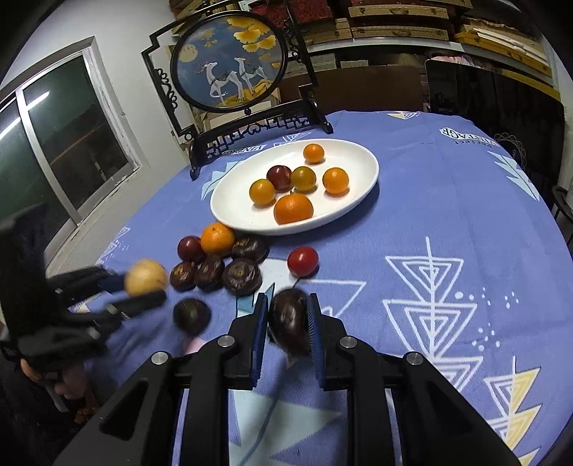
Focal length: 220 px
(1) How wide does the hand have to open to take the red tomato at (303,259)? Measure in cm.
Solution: about 3.0 centimetres
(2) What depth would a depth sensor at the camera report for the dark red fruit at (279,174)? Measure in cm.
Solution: about 31.0 centimetres
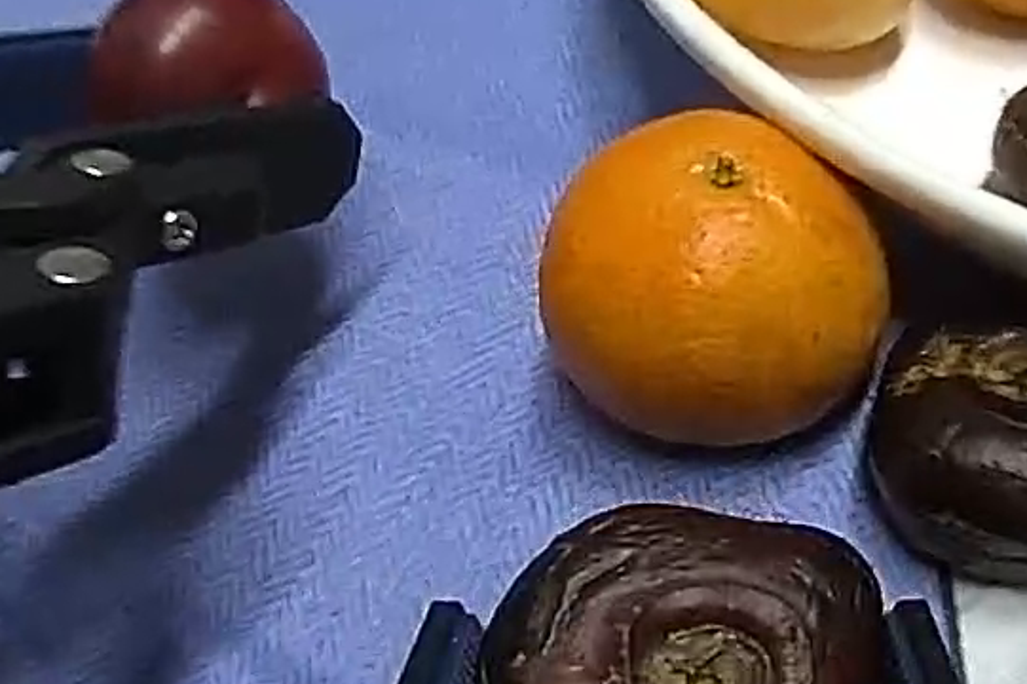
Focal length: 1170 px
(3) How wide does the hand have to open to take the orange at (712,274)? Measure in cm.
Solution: about 4.5 centimetres
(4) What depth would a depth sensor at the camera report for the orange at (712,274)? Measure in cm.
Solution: about 14.1 centimetres
